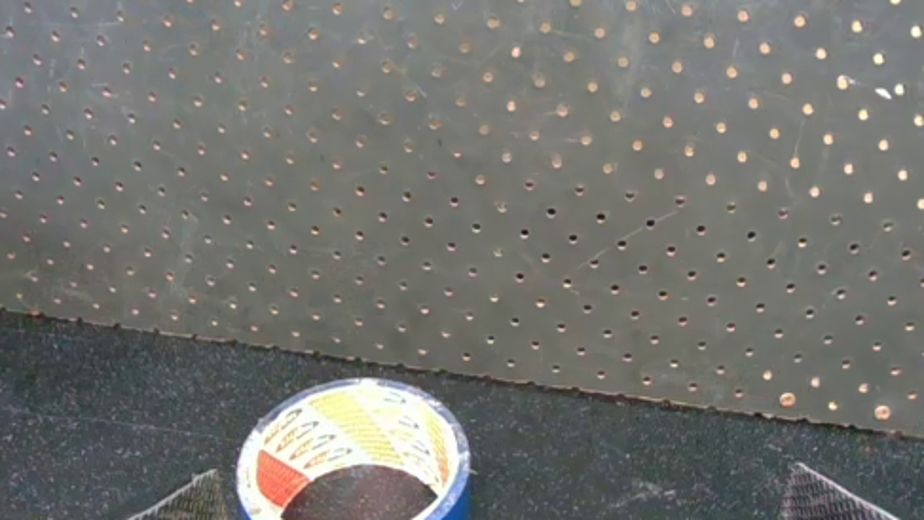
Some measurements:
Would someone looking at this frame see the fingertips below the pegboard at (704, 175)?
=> Yes.
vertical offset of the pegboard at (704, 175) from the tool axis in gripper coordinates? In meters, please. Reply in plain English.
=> The TCP, moving up or down in the gripper frame to center on the pegboard at (704, 175), needs to go 0.023 m down.
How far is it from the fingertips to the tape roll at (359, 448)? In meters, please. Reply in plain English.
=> The tape roll at (359, 448) is located 0.220 m from the end effector's fingertips.
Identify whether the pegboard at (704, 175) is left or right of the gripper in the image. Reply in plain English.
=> From the hand's current position, the pegboard at (704, 175) is to the right.
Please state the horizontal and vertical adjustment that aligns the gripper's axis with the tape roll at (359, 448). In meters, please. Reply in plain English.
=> The sideways and vertical offset from the gripper's axis to the tape roll at (359, 448) is 0.074 m to the left and 0.140 m down.
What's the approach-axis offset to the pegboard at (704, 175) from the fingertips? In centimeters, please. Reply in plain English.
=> Moving straight along its axis, the tool tip reaches the level of the pegboard at (704, 175) after 22.2 cm.
